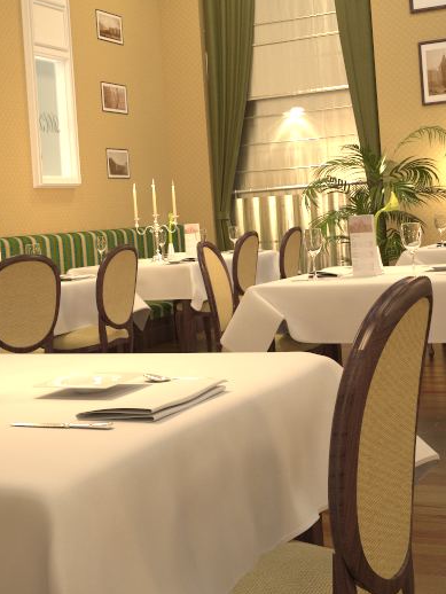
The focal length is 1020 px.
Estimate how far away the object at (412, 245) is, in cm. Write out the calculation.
Edge pixels: (414, 222), (414, 274)
Physical span ≈ 22.3 cm
Span in pixels = 274 - 222 = 52 px
Distance = focal length · physical span / span in pixels = 1020 · 22.3 / 52 = 437.4 cm
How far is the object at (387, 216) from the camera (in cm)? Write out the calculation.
Edge pixels: (393, 191), (379, 247)
Physical span ≈ 26.1 cm
Span in pixels = √((393 - 379)² + (247 - 191)²) = 58 px
Distance = focal length · physical span / span in pixels = 1020 · 26.1 / 58 = 459.0 cm
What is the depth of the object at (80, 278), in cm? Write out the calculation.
Edge pixels: (60, 278), (96, 276)
Physical span ≈ 20.7 cm
Span in pixels = √((96 - 60)² + (278 - 276)²) = 36 px
Distance = focal length · physical span / span in pixels = 1020 · 20.7 / 36 = 586.5 cm
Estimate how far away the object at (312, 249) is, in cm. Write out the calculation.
Edge pixels: (313, 227), (313, 278)
Physical span ≈ 23.2 cm
Span in pixels = 278 - 227 = 51 px
Distance = focal length · physical span / span in pixels = 1020 · 23.2 / 51 = 464.0 cm
